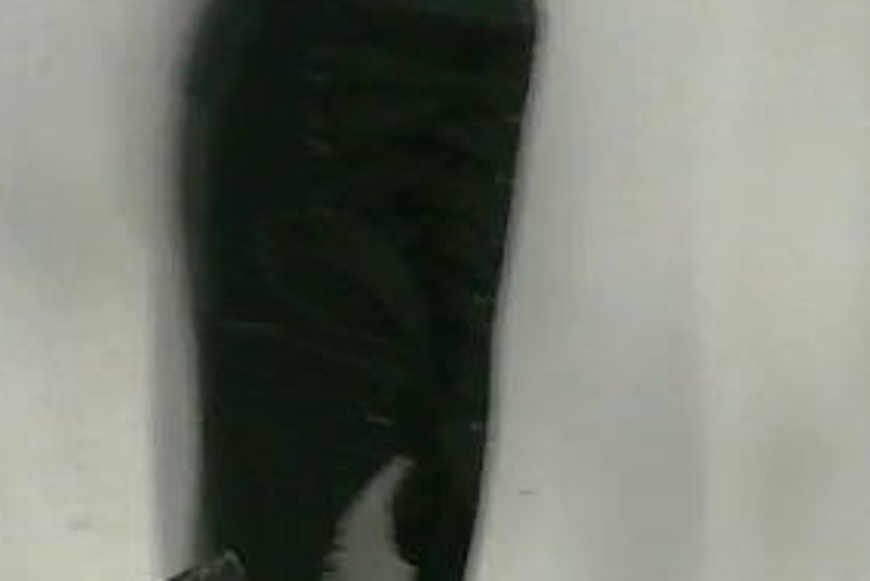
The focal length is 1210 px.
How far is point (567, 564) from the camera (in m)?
0.396
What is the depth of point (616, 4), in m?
0.369
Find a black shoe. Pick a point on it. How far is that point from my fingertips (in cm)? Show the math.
Where the fingertips would meet: at (572, 577), depth ≈ 14.9 cm
Black shoe: at (355, 299), depth ≈ 29.8 cm
Ahead = object depth - fingertip depth = 29.8 - 14.9 = 14.9 cm
Right of the fingertips ≈ -5.5 cm
Down from the fingertips ≈ -5.0 cm
Total distance = √(ahead² + right² + down²) = √(14.9² + (-5.5)² + (-5.0)²) = 16.7 cm
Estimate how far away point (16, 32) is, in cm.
28.4
